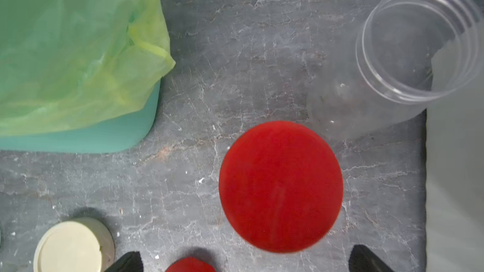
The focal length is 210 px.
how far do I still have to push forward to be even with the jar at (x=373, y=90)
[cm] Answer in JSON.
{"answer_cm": 6.6}
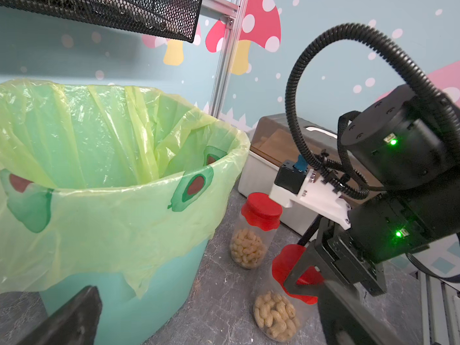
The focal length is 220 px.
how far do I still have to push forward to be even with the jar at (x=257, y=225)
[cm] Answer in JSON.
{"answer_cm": 23.7}
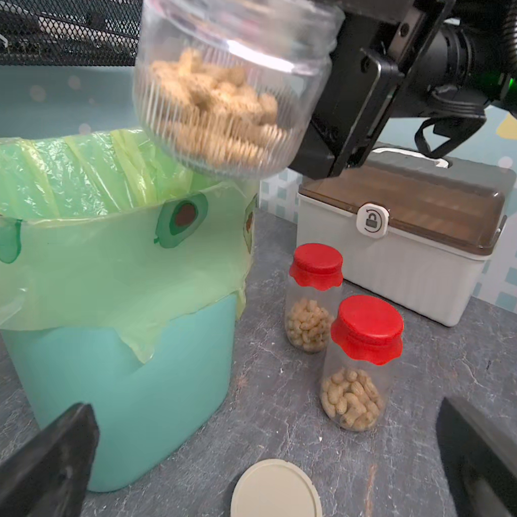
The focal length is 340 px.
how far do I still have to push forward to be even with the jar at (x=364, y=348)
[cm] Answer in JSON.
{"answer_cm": 18.2}
